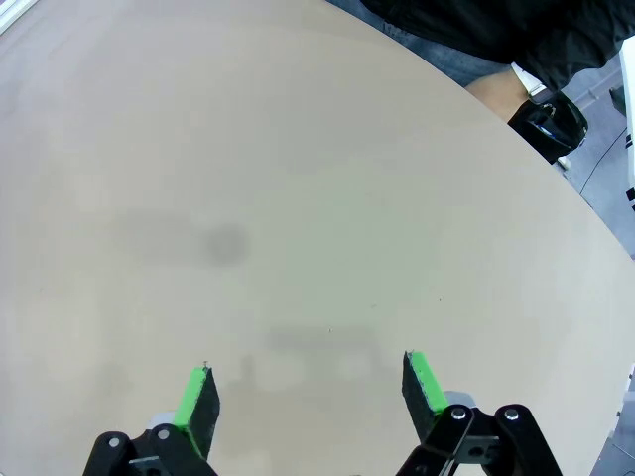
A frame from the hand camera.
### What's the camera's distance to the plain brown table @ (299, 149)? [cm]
26.7

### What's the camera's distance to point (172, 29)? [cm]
26.3

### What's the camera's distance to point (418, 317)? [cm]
26.6

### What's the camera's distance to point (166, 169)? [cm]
25.0

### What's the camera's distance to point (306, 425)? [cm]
24.3

